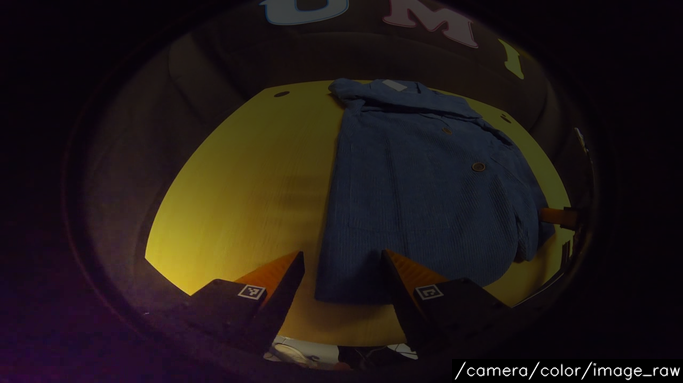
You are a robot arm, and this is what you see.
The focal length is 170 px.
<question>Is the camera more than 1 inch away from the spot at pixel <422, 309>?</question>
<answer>yes</answer>
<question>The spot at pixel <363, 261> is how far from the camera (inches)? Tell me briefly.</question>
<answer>Close to 5.7 inches.</answer>
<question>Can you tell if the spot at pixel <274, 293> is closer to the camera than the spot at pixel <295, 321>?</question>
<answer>yes</answer>
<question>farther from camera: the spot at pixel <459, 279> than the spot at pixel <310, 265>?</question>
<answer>no</answer>
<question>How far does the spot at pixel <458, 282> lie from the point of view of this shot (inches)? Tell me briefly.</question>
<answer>Roughly 2.6 inches from the viewpoint.</answer>
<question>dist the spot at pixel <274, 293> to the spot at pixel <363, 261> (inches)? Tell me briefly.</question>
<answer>~3.6 inches</answer>
